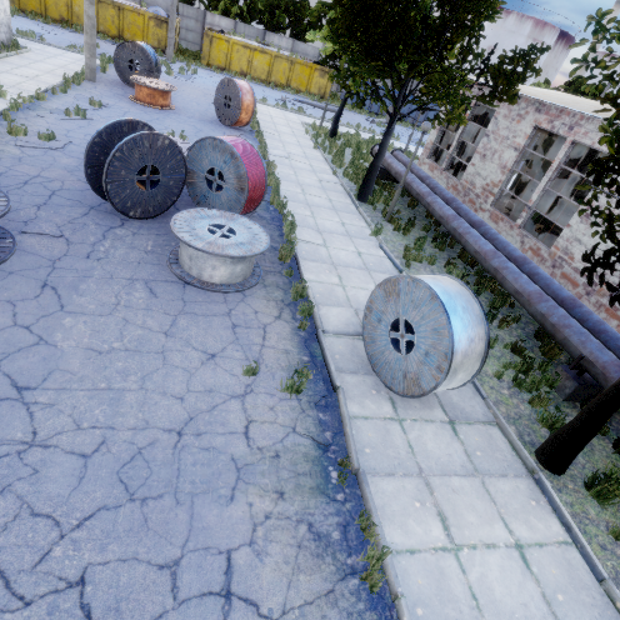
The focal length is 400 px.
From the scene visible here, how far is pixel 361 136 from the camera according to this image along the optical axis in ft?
89.7

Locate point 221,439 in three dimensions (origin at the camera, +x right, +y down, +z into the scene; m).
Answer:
(-1.20, 1.75, 5.45)

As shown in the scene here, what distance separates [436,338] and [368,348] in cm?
171

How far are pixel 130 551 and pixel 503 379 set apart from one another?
7470 mm

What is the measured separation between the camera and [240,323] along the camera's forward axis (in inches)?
297

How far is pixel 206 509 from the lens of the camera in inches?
183

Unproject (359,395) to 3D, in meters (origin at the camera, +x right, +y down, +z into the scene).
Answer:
(0.84, 1.46, 6.91)

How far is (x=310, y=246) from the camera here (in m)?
11.1

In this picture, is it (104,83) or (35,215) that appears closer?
(35,215)

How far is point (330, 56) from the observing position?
2086 centimetres

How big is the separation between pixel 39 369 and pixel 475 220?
12.8 meters

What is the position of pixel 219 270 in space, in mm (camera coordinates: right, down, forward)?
(-1848, -807, 8073)

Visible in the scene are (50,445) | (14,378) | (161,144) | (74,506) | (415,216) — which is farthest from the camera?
(415,216)

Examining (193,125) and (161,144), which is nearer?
(161,144)

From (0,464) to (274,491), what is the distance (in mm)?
3109

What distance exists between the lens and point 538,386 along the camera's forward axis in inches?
333

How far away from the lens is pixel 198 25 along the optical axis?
124 ft

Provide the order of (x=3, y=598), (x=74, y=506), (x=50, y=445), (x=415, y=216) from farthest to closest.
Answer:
(x=415, y=216), (x=50, y=445), (x=74, y=506), (x=3, y=598)

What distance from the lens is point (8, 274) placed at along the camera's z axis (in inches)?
267

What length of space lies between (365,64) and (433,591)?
12.2m

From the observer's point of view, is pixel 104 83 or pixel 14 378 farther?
pixel 104 83

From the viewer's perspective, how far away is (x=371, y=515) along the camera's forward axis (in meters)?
5.00

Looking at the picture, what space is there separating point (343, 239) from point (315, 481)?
8.17m
